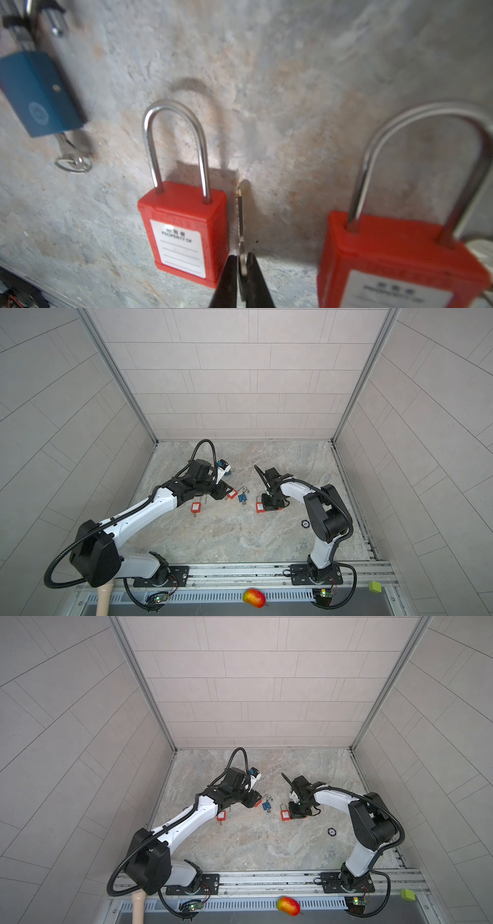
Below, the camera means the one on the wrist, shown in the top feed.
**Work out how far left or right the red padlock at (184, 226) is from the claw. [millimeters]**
left: 23

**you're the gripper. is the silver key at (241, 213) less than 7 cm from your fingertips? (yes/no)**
yes

